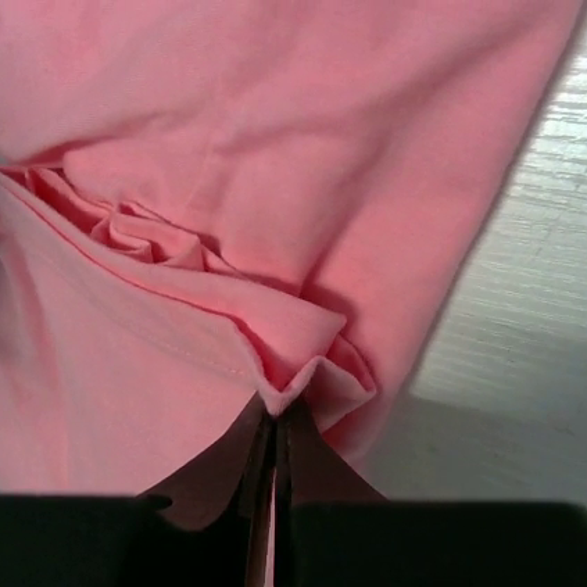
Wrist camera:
Question: would 30 mm of forward travel leave the gripper short of the pink cloth @ (244,193)
Answer yes or no.
Answer: yes

Question: Do we move right or left to line up with the pink cloth @ (244,193)?
Answer: left

